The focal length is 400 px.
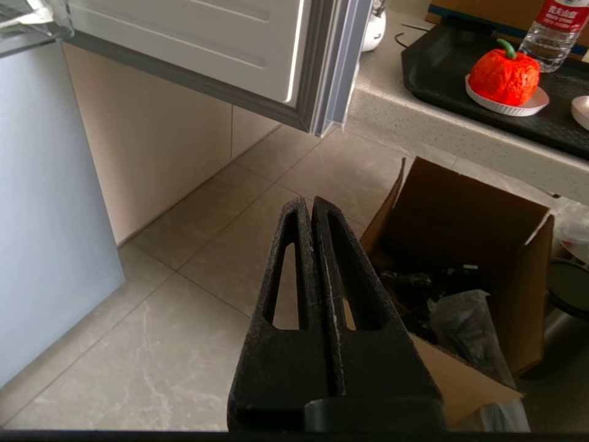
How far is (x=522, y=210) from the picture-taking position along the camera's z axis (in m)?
1.120

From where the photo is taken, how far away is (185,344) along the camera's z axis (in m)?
1.097

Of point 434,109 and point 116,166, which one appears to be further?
point 116,166

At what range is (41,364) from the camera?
100.1cm

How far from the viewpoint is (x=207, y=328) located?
114.1cm

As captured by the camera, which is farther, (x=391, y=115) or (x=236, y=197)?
(x=236, y=197)

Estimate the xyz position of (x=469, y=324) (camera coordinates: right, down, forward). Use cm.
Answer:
(37.8, 22.4, 87.7)

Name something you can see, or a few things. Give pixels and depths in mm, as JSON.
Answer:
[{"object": "orange-red pumpkin", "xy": [504, 69], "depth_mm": 491}, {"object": "open cardboard box", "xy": [465, 246], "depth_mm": 1241}]

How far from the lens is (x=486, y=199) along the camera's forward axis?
1.143 metres

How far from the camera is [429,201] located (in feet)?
4.013

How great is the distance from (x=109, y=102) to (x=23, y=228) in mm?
354

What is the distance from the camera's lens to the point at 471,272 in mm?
1246

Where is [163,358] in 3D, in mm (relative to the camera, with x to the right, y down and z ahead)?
(-356, 373, 1061)

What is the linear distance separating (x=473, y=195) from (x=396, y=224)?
0.261 meters

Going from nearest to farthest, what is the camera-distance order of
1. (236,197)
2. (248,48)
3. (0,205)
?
(248,48) < (0,205) < (236,197)

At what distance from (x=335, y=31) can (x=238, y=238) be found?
1027 millimetres

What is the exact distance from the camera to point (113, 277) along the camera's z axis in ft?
3.661

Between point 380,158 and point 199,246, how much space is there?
3.102ft
